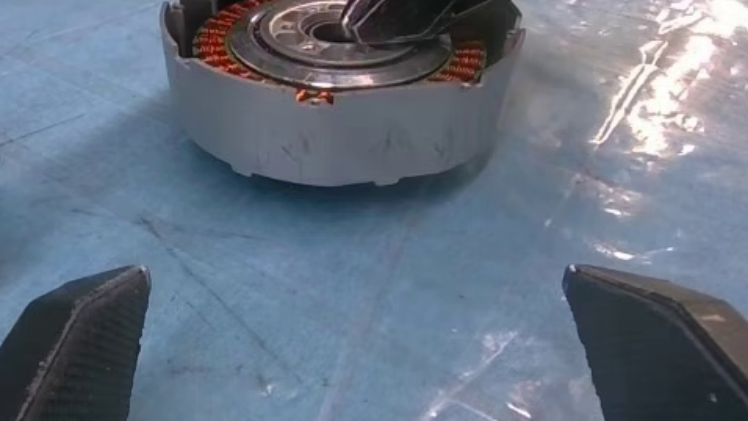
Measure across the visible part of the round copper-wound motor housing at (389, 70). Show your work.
True size ~ 8.3 cm
Edge pixels: (168, 70), (512, 70)
Apparent size = 512 - 168 = 344 px
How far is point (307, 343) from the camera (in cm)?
12.4
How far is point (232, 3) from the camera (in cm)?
18.5
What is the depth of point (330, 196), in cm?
15.9
